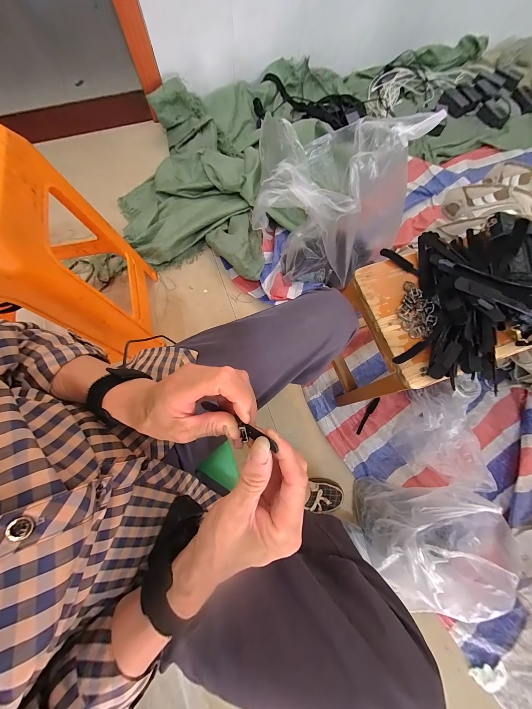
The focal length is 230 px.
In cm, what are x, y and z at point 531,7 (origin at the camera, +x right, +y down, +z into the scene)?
(124.3, -162.2, 109.1)

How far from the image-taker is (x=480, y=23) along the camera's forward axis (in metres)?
1.121

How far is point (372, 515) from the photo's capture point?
0.574 m

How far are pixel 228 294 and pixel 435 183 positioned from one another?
0.969m

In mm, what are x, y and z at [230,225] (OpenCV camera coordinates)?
(-127, -460, 828)

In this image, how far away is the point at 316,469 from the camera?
699 millimetres

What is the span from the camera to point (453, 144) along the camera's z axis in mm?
1027

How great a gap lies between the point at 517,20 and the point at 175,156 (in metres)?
1.792

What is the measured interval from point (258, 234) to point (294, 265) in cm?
21.7

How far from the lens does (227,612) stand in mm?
273

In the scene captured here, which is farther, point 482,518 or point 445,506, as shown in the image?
point 482,518

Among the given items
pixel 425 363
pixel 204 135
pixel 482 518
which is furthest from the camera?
pixel 204 135

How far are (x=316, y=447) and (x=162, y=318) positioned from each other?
66.0 centimetres

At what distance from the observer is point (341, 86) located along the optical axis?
3.727 feet

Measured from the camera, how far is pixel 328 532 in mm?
409

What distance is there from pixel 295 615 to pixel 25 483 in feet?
1.022

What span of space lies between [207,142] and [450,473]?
1.372 meters

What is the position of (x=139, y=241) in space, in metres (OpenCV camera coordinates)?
(-0.441, -0.394, 0.813)

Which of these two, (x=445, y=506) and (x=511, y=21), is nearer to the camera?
(x=445, y=506)

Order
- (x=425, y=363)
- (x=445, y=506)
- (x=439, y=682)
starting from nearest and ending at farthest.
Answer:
1. (x=439, y=682)
2. (x=425, y=363)
3. (x=445, y=506)

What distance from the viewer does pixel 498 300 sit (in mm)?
349

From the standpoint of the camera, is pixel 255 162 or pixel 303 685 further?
pixel 255 162

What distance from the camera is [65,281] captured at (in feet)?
1.305
